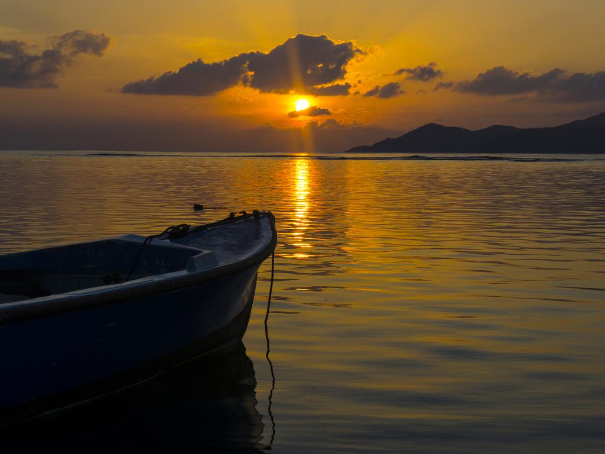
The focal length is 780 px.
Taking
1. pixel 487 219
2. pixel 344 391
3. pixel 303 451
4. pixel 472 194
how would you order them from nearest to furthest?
pixel 303 451 < pixel 344 391 < pixel 487 219 < pixel 472 194

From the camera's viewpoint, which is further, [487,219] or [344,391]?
[487,219]

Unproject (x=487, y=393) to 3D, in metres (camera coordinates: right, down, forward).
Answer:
(2.00, 1.80, 8.42)

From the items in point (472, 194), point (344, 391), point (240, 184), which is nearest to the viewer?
point (344, 391)

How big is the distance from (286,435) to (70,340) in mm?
2252

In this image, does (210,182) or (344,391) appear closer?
(344,391)

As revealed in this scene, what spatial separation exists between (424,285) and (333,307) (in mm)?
2634

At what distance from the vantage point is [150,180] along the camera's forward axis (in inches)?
2512

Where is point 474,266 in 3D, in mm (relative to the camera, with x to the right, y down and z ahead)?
(3768, 876, 17062)

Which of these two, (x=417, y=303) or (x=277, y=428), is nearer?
(x=277, y=428)

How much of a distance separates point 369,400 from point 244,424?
139 centimetres

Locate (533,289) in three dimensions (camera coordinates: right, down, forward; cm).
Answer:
(429, 116, 1444)

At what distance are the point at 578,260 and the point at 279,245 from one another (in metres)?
7.60

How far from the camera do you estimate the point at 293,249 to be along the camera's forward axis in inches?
794

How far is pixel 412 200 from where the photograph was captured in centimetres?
3956

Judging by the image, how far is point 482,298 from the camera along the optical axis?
1347 centimetres

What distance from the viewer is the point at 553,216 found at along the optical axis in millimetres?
30188

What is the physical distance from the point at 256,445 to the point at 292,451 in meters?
0.39

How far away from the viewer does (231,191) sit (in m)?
49.9

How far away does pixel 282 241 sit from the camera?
22.0 metres

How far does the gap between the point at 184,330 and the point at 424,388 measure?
2869 mm

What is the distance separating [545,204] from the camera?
120ft

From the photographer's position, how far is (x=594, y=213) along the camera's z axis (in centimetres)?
3133
